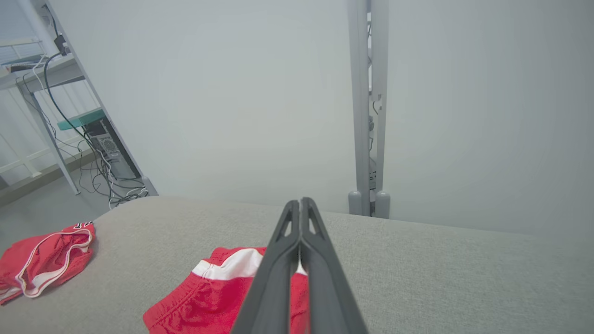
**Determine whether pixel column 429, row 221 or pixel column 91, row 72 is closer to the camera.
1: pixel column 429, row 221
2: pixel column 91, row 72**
1: pixel column 429, row 221

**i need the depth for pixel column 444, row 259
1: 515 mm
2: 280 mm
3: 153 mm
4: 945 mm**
2: 280 mm

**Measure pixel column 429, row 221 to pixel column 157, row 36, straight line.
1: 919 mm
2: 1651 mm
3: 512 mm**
1: 919 mm

